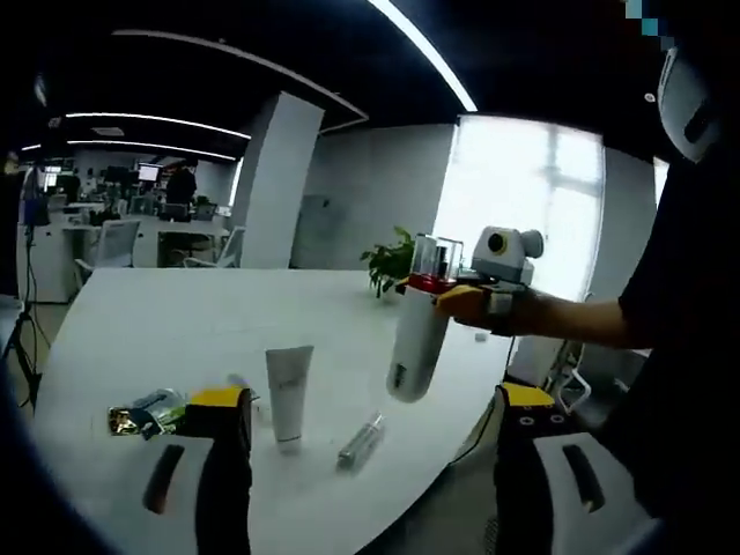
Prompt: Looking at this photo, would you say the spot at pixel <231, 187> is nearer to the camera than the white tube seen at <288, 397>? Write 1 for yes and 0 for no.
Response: 0

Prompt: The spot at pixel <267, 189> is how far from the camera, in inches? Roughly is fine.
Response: 106 inches

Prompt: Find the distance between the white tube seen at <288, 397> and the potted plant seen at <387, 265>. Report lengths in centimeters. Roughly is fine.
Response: 89 centimeters

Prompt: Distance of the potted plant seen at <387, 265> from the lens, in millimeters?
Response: 1107 millimeters

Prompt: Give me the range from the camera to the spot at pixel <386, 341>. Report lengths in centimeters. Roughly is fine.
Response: 76 centimeters

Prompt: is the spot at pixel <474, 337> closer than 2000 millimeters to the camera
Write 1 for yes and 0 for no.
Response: 1

